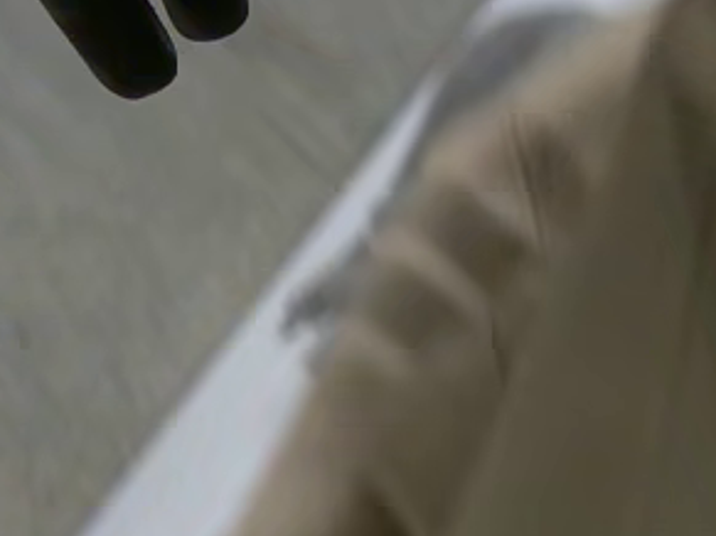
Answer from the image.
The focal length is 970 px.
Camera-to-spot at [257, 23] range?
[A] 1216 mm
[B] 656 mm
B

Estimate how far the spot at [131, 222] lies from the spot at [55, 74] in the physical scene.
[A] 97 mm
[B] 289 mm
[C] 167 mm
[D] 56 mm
A

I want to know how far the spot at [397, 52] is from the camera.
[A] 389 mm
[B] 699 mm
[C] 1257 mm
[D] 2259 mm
B

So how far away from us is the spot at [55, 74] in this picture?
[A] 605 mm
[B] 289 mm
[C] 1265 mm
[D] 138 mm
A

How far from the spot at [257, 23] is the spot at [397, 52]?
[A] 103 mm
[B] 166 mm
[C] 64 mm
A

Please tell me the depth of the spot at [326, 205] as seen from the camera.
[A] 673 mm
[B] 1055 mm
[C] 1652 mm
A

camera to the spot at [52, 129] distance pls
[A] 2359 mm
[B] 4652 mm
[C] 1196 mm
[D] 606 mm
D

